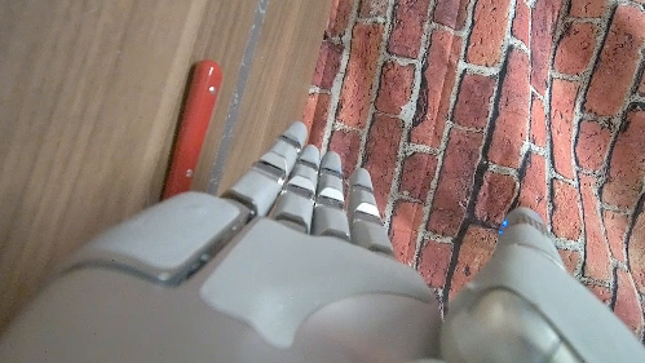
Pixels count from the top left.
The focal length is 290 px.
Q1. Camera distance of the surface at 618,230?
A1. 18.9 inches

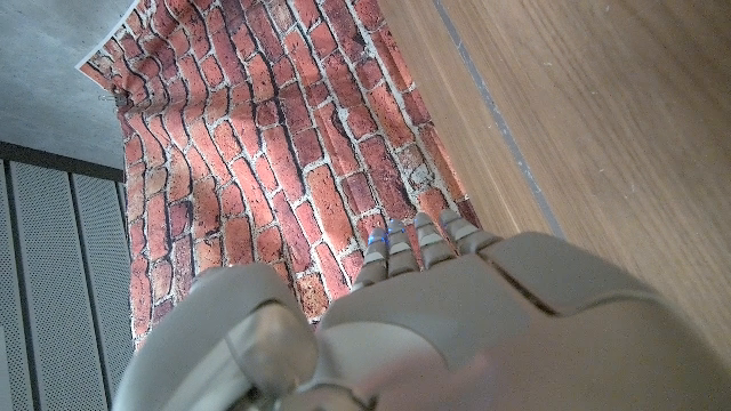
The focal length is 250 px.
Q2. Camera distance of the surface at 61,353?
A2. 38.4 inches

